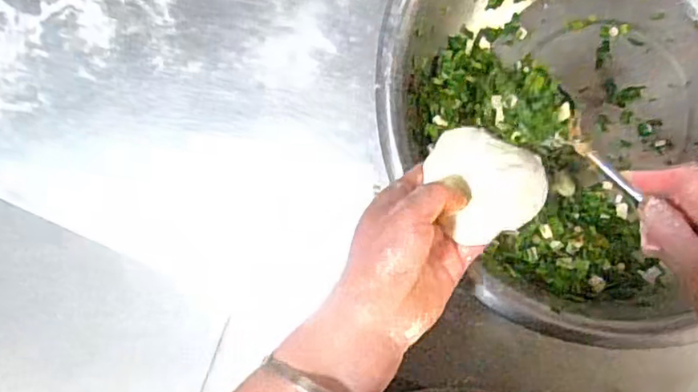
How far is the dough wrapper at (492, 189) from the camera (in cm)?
38.8
